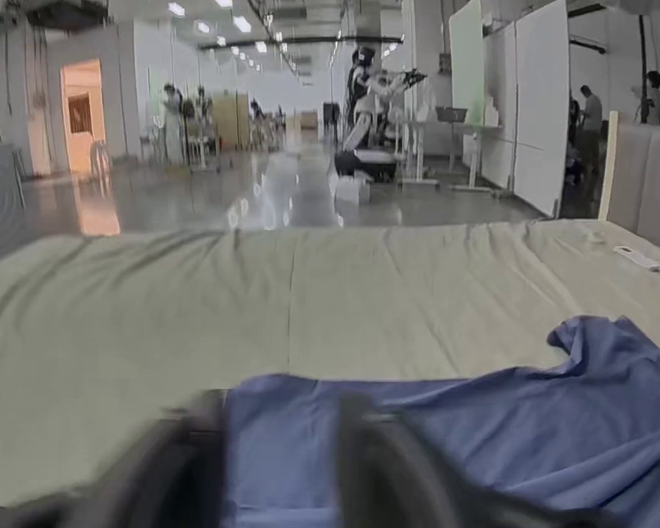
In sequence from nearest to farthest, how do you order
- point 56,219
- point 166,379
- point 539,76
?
point 166,379
point 539,76
point 56,219

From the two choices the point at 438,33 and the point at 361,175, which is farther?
the point at 438,33

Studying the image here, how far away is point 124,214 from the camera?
316.2cm

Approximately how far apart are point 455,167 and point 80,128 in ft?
22.993

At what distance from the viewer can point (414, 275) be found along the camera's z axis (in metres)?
0.714

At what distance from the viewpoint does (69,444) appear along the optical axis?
0.287m

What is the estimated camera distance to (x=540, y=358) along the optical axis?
0.458 meters

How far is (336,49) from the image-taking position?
6424mm

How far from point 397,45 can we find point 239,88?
132.70 inches

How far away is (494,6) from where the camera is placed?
523.4 centimetres

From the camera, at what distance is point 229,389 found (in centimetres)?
39.3

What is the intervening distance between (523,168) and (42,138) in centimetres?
794.4

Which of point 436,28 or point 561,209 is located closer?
point 561,209

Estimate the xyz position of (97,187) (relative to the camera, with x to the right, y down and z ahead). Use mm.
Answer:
(-3310, -1067, 4347)

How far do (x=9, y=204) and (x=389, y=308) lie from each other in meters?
2.571

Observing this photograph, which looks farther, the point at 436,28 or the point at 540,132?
the point at 436,28

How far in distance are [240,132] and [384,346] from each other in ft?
22.564

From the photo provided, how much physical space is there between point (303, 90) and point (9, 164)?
6085mm

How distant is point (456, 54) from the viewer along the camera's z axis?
3.854m

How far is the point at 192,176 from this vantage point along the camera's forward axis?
185.69 inches

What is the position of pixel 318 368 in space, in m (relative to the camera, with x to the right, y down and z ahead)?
(-0.012, 0.135, 0.456)

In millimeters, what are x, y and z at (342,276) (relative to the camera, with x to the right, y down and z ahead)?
(25, 26, 709)

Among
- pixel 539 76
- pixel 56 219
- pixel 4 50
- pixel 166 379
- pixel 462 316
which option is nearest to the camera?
pixel 166 379
